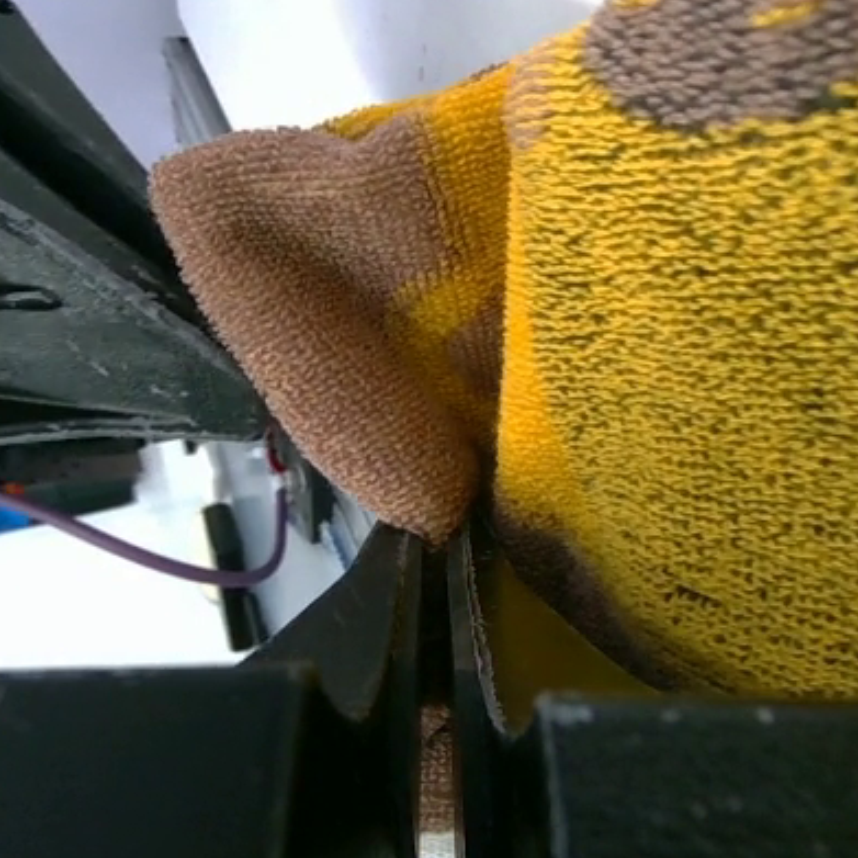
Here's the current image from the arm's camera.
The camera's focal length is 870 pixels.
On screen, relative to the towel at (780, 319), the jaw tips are lower.
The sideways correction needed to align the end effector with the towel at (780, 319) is 3 cm right.
